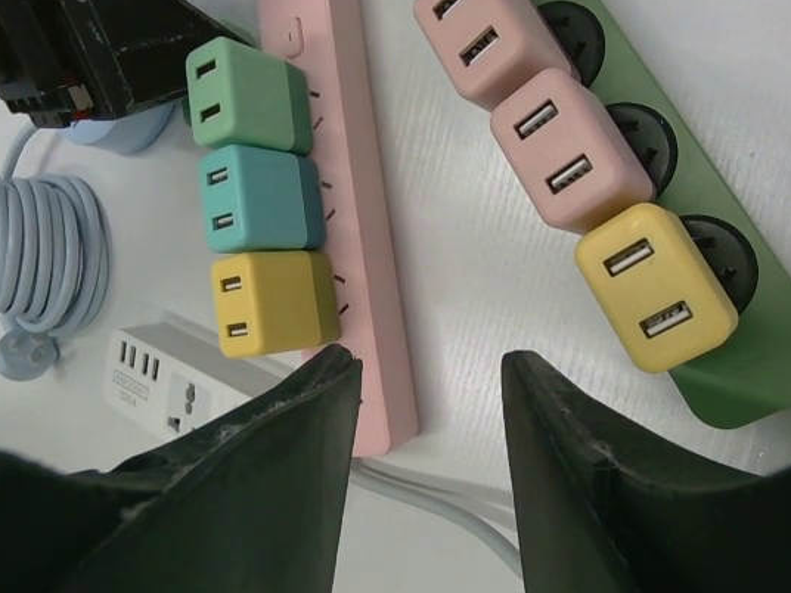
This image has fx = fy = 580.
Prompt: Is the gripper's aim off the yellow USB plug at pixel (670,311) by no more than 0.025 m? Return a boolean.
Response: False

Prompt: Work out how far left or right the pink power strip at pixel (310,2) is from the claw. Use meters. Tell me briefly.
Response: Best guess: 0.056 m left.

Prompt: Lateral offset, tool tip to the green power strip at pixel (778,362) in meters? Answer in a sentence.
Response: It comes to 0.103 m right.

